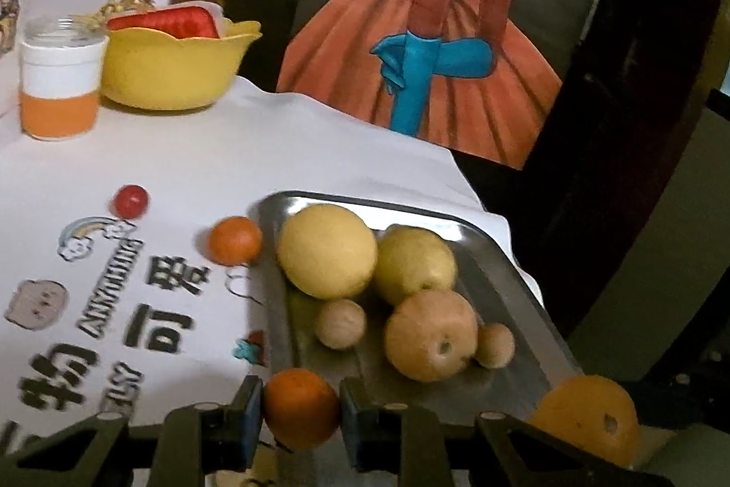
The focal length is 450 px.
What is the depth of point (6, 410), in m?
0.157
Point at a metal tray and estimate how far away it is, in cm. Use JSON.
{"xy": [493, 285], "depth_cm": 32.7}
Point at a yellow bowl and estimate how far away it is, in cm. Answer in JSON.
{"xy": [177, 68], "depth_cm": 38.7}
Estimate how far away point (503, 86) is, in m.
0.801
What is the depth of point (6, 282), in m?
0.212
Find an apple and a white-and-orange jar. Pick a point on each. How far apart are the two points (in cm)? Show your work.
Apple: at (431, 335), depth ≈ 21.3 cm
White-and-orange jar: at (58, 83), depth ≈ 31.5 cm
Difference across the image ≈ 33.4 cm
Depth difference = 31.5 - 21.3 = 10.2 cm
Straight-line distance = sqrt(difference across the image^2 + depth difference^2) = sqrt(33.4^2 + 10.2^2) = 34.9 cm
